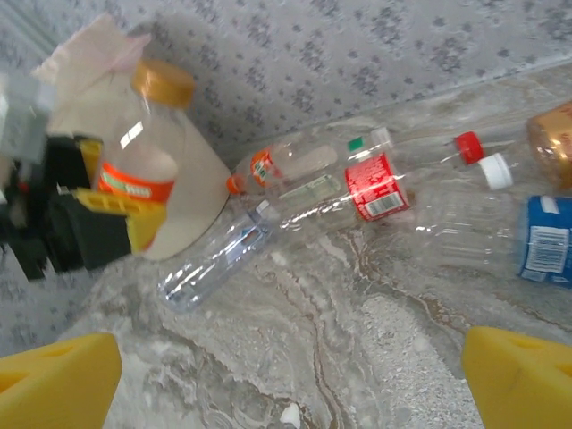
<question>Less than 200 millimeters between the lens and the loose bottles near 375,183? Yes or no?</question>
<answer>No.</answer>
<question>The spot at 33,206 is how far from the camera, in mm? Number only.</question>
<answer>235</answer>
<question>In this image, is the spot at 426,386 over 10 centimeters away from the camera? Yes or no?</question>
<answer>Yes.</answer>
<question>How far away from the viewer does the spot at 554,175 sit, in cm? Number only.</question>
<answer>26.8</answer>
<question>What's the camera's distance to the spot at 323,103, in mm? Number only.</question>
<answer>576</answer>
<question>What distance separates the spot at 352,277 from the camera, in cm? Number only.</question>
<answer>35.5</answer>
